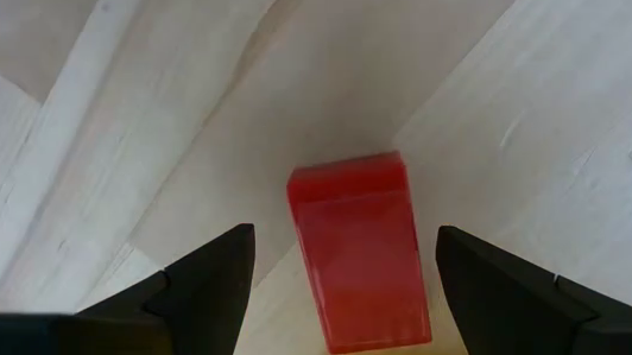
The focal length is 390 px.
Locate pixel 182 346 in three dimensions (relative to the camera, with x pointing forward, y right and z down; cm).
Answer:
(6.3, -2.2, 2.8)

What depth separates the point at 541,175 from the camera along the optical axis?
116 millimetres

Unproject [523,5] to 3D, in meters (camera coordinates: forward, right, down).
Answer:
(0.102, 0.055, -0.046)

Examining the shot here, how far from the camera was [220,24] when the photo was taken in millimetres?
108

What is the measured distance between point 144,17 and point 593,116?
0.132m

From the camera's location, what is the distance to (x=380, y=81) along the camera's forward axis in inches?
4.35

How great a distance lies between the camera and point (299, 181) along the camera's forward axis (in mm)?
110

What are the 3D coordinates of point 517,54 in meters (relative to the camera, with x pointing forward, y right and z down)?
(0.106, 0.055, -0.034)

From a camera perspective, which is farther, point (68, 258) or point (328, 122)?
point (68, 258)

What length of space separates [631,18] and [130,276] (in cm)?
17.3

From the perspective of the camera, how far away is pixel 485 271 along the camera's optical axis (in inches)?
3.15

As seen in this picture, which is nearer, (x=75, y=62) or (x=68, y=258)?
(x=75, y=62)

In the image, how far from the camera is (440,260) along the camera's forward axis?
0.104 metres

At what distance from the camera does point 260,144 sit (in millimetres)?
119

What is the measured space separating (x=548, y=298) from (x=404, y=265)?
49 mm

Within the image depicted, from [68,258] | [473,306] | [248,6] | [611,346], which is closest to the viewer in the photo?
[611,346]

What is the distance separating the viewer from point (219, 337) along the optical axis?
0.260ft

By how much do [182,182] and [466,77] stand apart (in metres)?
0.092

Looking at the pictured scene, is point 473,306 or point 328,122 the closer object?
point 473,306

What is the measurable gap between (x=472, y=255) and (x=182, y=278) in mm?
61

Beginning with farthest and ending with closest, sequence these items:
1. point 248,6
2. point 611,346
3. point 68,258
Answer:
point 68,258 → point 248,6 → point 611,346

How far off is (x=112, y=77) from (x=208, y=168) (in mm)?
40

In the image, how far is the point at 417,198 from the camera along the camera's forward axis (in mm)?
121
